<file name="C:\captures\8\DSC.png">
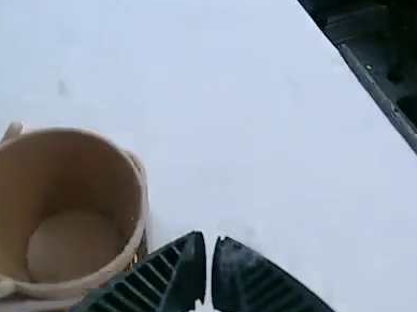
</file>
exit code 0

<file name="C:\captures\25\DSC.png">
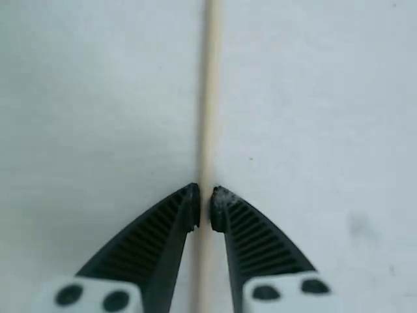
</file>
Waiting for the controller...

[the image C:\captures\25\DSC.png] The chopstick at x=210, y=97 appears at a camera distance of 13 centimeters.
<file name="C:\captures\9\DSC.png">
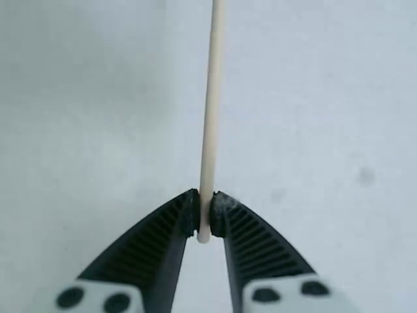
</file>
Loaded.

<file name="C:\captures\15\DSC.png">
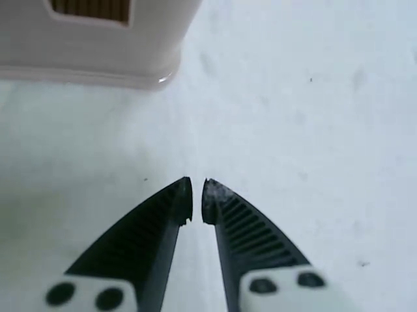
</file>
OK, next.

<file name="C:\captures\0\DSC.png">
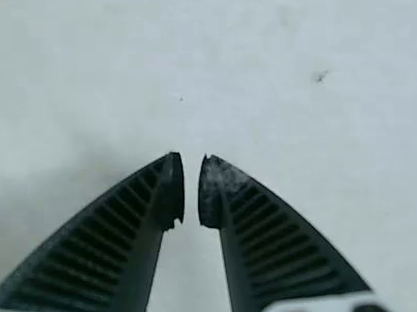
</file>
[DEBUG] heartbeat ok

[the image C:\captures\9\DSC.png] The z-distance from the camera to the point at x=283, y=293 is 8 centimeters.
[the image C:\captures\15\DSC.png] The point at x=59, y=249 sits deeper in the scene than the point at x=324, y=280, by 6 centimeters.
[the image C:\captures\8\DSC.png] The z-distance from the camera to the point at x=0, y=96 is 41 centimeters.
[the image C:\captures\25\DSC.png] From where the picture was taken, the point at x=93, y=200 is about 14 centimeters away.
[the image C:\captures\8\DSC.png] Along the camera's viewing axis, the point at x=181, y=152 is 43 centimeters out.
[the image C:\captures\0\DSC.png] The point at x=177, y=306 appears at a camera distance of 17 centimeters.
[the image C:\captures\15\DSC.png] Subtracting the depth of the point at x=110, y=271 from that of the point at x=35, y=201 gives 6 centimeters.
